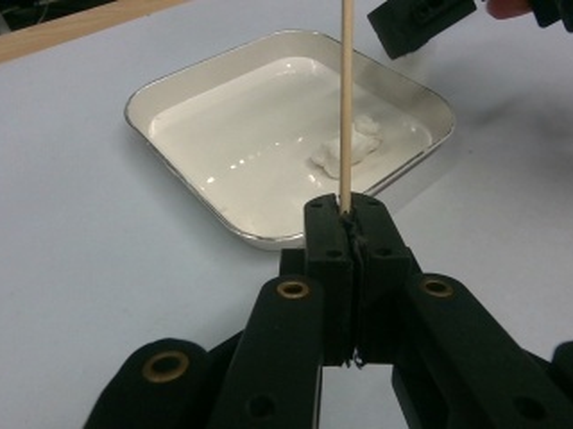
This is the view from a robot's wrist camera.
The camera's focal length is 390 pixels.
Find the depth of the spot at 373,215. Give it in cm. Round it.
The camera is 9 centimetres from the spot at 373,215.
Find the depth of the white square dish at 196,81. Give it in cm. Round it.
The camera is 26 centimetres from the white square dish at 196,81.
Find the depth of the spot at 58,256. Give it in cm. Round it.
The camera is 19 centimetres from the spot at 58,256.
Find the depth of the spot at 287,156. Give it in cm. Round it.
The camera is 22 centimetres from the spot at 287,156.
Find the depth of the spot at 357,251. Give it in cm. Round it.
The camera is 8 centimetres from the spot at 357,251.
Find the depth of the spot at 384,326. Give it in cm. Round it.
The camera is 8 centimetres from the spot at 384,326.
